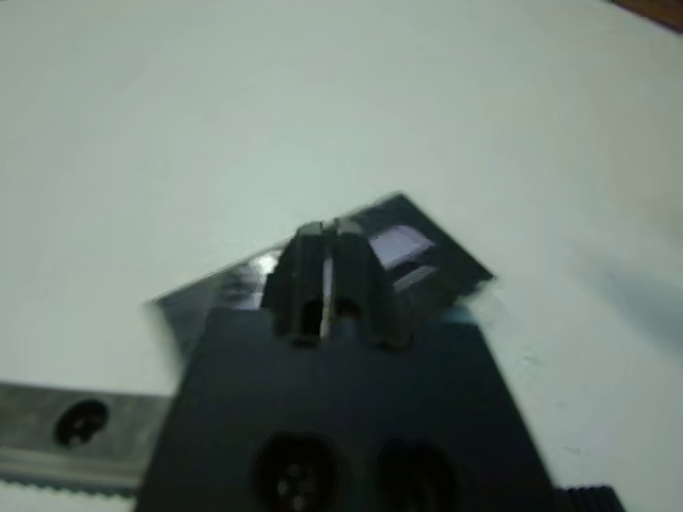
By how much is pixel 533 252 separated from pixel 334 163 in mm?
118

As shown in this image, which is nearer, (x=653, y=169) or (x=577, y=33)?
(x=653, y=169)

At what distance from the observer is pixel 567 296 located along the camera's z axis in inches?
5.86

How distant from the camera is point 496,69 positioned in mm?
270

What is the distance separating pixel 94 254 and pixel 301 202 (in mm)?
99

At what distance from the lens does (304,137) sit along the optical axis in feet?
0.649

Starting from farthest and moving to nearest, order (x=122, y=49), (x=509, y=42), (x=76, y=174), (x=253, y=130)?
(x=509, y=42)
(x=122, y=49)
(x=253, y=130)
(x=76, y=174)

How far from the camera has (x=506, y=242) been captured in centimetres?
16.4

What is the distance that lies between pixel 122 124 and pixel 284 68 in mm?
122

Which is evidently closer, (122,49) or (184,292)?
(184,292)

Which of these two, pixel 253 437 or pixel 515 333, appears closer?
pixel 253 437

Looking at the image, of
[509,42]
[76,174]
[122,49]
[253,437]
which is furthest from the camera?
[509,42]

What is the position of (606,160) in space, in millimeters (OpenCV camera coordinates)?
(194, -67, 214)

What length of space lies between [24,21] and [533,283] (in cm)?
43.6

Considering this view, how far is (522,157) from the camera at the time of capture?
0.675 feet

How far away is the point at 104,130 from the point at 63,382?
0.147 m

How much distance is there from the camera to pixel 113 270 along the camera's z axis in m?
0.136

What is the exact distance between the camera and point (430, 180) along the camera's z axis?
187mm

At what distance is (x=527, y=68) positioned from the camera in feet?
0.907

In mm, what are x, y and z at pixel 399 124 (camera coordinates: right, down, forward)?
(50, -91, 214)

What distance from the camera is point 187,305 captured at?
130 millimetres

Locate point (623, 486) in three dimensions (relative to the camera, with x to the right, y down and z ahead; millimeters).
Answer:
(106, 82, 106)
